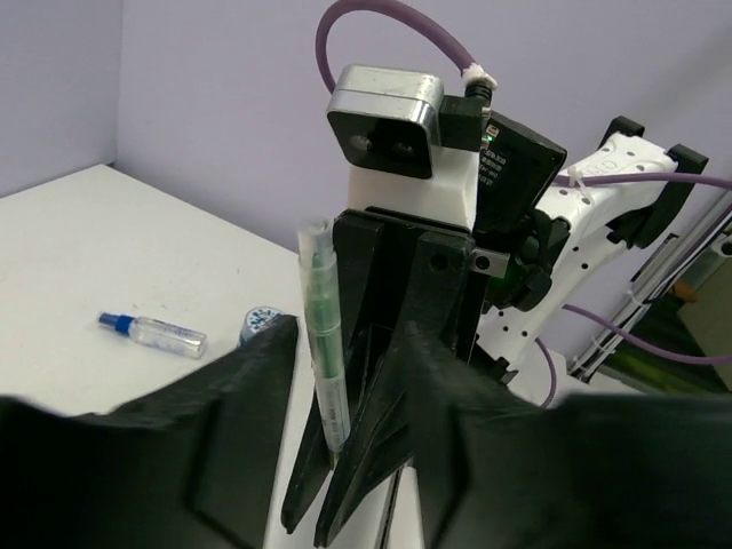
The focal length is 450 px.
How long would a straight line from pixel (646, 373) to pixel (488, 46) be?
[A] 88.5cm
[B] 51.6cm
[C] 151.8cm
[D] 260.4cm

D

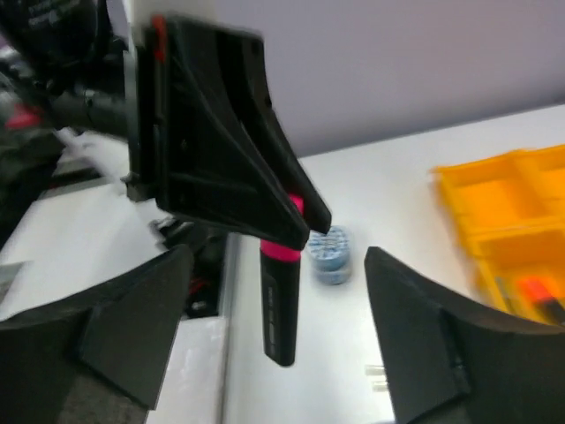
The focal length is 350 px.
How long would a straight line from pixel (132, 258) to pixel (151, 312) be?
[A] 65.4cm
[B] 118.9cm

A

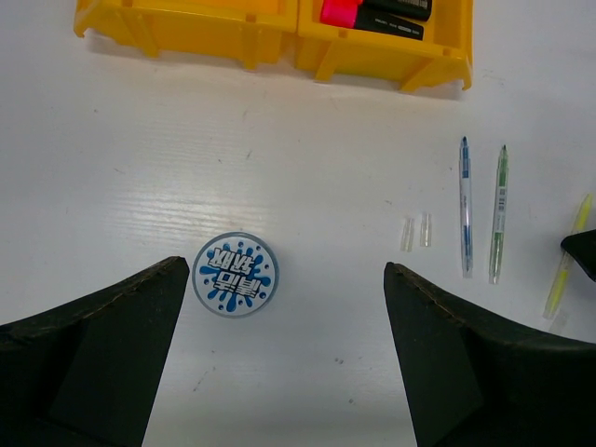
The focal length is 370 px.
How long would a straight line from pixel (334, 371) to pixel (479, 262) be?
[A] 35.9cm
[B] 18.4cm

B

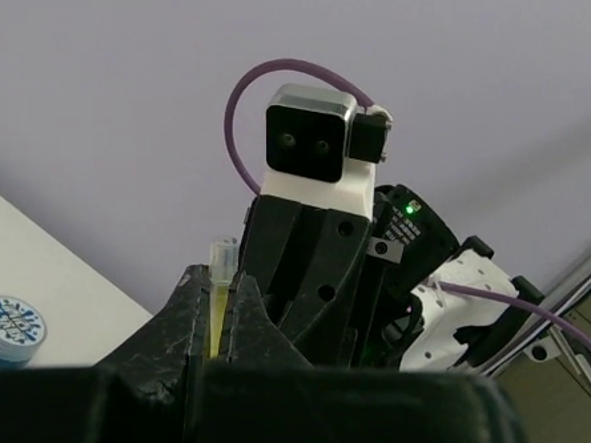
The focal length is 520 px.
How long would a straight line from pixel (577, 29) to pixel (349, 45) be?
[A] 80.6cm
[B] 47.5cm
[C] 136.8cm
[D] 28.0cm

D

